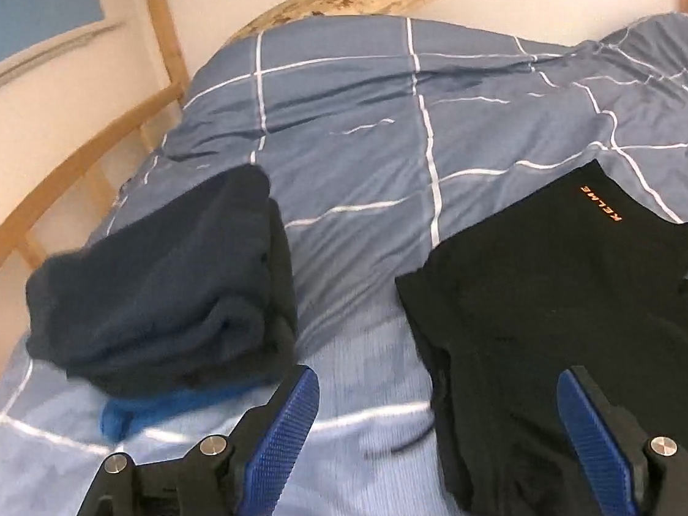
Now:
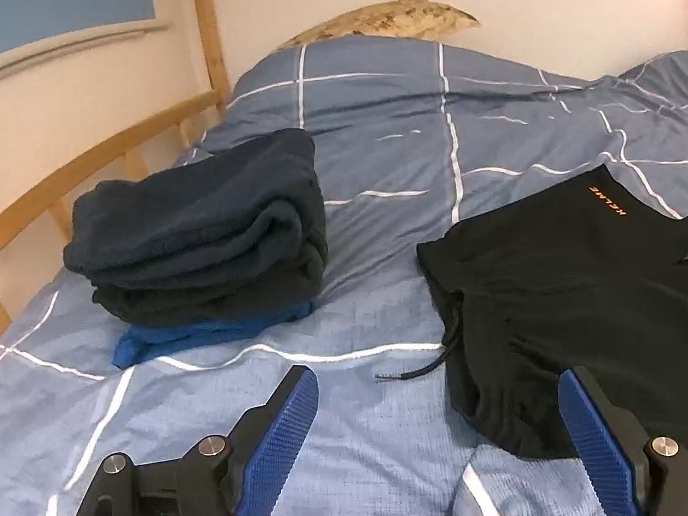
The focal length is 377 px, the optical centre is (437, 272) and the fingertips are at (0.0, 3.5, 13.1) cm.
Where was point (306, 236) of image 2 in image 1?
[270, 312]
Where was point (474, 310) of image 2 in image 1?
[462, 362]
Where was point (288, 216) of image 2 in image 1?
[243, 314]
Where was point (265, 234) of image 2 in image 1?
[222, 329]
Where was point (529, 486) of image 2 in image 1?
out of view
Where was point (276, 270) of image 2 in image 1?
[243, 351]
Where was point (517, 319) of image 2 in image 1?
[509, 370]
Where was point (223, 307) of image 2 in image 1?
[196, 381]
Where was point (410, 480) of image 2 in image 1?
out of view
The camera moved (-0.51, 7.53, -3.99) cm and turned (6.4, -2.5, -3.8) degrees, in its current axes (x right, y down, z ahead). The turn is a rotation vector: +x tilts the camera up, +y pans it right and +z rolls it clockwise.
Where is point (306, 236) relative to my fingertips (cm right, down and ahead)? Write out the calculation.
Same point in image 1: (270, 312)
Lens distortion: small
Corrected for the turn = (270, 312) rotated by (-6.4, 2.5, 3.8) degrees = (283, 343)
Shift in y = 343 - 236 = 107 px
Pixels from centre = 343 - 272 = 71 px
Depth = (focal length × move down - pixels from centre × move ahead) / shift = (377 × 7.53 - 71 × (-3.99)) / 107 = (2838.81 - (-283.29)) / 107 = 3122.1 / 107 = 29.2 cm
Right of the camera ≈ -10.6 cm
Down from the camera ≈ -2.9 cm
Offset = (right, down, depth) - fingertips = (-10.6, -2.9, 29.2) - (0.0, 3.5, 13.1) = (-10.6, -6.4, 16.1) cm
Would the fingertips close on that exact spot? no
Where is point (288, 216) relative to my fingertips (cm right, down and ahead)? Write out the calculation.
Same point in image 1: (243, 314)
Lens distortion: significant, but it mostly cancels in the depth
Corrected for the turn = (243, 314) rotated by (-6.4, 2.5, 3.8) degrees = (257, 343)
Shift in y = 343 - 216 = 127 px
Pixels from centre = 343 - 272 = 71 px
Depth = (focal length × move down - pixels from centre × move ahead) / shift = (377 × 7.53 - 71 × (-3.99)) / 127 = (2838.81 - (-283.29)) / 127 = 3122.1 / 127 = 24.6 cm
Right of the camera ≈ -10.3 cm
Down from the camera ≈ -3.9 cm
Offset = (right, down, depth) - fingertips = (-10.3, -3.9, 24.6) - (0.0, 3.5, 13.1) = (-10.3, -7.4, 11.5) cm
Would the fingertips close on that exact spot? no
